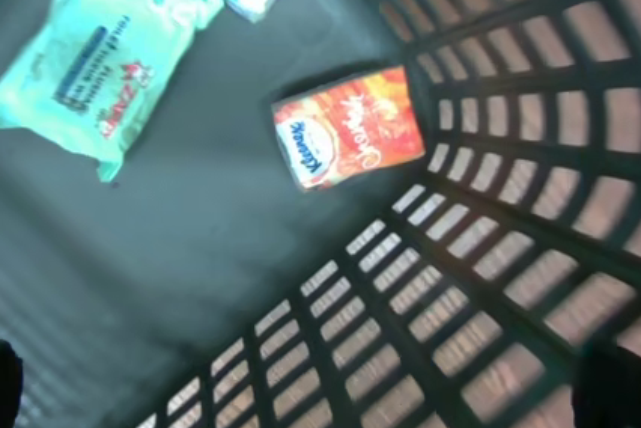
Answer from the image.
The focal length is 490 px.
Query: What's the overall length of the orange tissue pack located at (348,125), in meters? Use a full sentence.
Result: Along its longest axis, the orange tissue pack located at (348,125) measures 0.075 meters.
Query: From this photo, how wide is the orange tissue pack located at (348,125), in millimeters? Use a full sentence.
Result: The width across the orange tissue pack located at (348,125) works out to 52 millimeters.
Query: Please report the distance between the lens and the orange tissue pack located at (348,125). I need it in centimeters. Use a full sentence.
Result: The orange tissue pack located at (348,125) has a depth from the camera of 26.6 centimeters.
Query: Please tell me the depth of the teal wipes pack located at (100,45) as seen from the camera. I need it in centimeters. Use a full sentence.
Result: The teal wipes pack located at (100,45) has a depth from the camera of 25.2 centimeters.
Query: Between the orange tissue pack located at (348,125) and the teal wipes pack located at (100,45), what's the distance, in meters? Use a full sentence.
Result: As the crow flies, the orange tissue pack located at (348,125) to the teal wipes pack located at (100,45) is 0.137 meters.
